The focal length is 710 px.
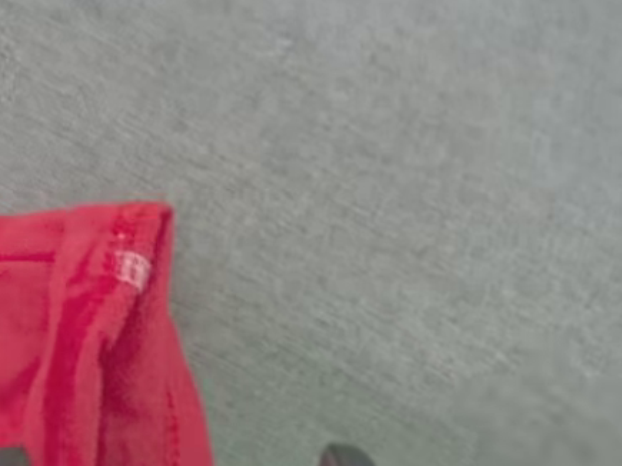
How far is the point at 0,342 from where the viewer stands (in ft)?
0.452

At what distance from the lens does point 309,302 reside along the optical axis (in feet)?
0.555

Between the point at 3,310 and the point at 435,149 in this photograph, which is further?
the point at 435,149

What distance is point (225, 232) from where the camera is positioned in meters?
0.168

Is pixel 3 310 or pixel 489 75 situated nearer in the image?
pixel 3 310

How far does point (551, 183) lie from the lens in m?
0.202

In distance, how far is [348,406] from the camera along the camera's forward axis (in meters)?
0.164

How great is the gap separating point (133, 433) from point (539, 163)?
0.417 ft

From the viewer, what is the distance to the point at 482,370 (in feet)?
0.584

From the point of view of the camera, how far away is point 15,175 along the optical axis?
156 mm

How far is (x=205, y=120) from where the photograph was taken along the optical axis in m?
0.176

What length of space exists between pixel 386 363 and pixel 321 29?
8.8cm

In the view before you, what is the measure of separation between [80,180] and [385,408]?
3.49 inches

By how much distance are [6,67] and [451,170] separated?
113mm

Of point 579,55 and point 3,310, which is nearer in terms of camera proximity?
point 3,310

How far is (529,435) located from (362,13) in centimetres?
11.5

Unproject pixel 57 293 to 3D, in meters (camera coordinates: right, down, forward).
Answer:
(-0.053, 0.012, 0.142)

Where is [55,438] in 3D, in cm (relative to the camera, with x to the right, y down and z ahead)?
(-5.1, 4.2, 13.4)

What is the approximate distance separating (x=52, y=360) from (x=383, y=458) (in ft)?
0.259

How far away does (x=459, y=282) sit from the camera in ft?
0.603

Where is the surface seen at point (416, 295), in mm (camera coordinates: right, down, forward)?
(25, 16, 179)
